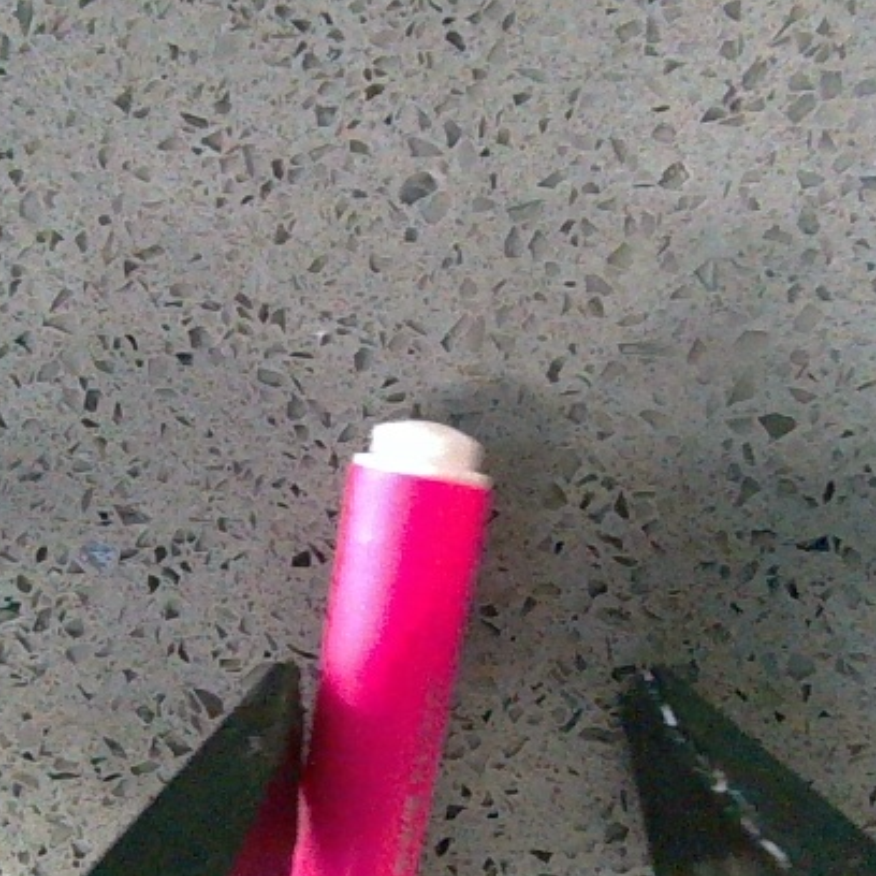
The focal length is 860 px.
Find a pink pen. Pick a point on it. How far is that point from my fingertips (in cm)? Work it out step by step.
Where the fingertips would meet: pixel (448, 692), depth: about 10.0 cm
Pink pen: pixel (415, 505), depth: about 8.5 cm
Forward = object depth - fingertip depth = 8.5 - 10.0 = -1.5 cm
Right of the fingertips: about -0.4 cm
Down from the fingertips: about -2.2 cm
Total distance = sqrt(forward^2 + right^2 + down^2) = sqrt((-1.5)^2 + (-0.4)^2 + (-2.2)^2) = 2.7 cm
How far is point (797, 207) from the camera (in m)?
0.102
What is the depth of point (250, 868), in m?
0.078
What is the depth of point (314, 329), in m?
0.110
